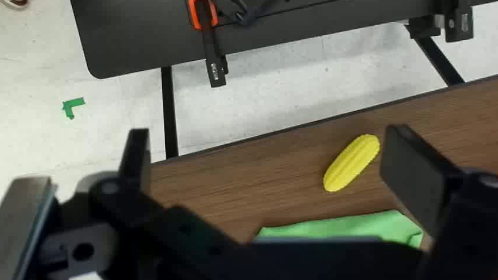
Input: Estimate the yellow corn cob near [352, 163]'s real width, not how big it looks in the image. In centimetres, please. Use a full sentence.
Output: From the image, the width of the yellow corn cob near [352, 163] is estimated at 4.0 centimetres.
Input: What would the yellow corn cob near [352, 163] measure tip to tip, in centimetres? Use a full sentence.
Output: The longest measurement of the yellow corn cob near [352, 163] is around 10.2 centimetres.
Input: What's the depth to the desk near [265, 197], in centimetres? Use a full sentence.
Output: In camera coordinates, the desk near [265, 197] has a depth of 61.7 centimetres.
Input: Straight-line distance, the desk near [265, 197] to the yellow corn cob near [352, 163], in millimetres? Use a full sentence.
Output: The distance of the desk near [265, 197] from the yellow corn cob near [352, 163] is about 129 millimetres.
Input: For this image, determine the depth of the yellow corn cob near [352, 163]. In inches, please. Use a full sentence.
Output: In this image, the depth of the yellow corn cob near [352, 163] is roughly 23.1 inches.
